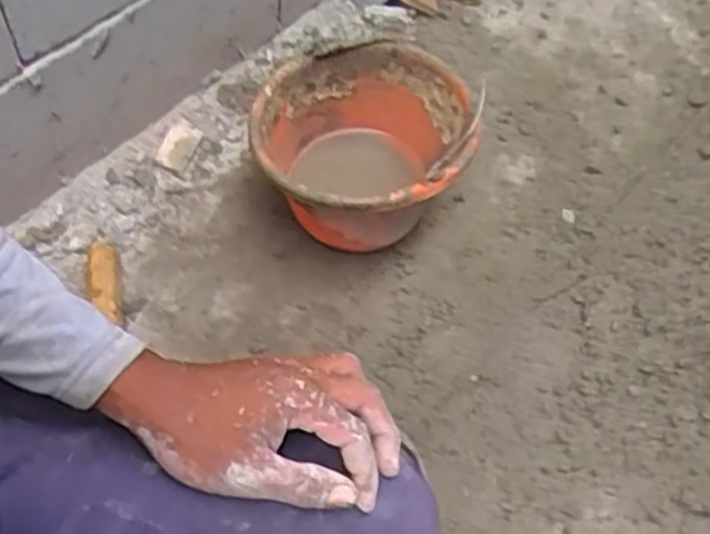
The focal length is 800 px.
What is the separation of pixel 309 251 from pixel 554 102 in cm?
41.0

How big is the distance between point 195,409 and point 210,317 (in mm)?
464

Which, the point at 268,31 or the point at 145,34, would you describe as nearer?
the point at 145,34

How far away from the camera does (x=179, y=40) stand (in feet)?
2.995

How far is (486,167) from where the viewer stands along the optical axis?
1041 millimetres

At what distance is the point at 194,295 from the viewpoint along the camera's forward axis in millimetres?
924

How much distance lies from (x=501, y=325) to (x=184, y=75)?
0.477 meters

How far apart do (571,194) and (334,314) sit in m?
0.352

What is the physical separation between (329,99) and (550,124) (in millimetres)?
324

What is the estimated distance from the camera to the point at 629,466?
84.7 cm

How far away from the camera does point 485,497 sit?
82.2 cm

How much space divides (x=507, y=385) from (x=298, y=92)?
406 mm

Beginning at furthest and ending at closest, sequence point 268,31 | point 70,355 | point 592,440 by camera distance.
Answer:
1. point 268,31
2. point 592,440
3. point 70,355

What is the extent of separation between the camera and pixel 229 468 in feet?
1.468

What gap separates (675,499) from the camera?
2.726 ft

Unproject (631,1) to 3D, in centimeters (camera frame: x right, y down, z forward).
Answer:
(42.2, -40.4, 120.3)

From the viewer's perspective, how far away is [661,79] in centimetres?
115.1

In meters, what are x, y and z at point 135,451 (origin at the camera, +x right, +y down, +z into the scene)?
(-0.130, 0.109, 0.485)

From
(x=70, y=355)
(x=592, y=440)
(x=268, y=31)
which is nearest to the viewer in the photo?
(x=70, y=355)

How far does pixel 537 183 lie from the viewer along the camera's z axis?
103.8cm

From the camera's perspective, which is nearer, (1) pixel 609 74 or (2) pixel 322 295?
(2) pixel 322 295

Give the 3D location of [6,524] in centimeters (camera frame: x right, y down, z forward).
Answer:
(-19.9, 14.7, 47.1)

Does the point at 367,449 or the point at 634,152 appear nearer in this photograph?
the point at 367,449
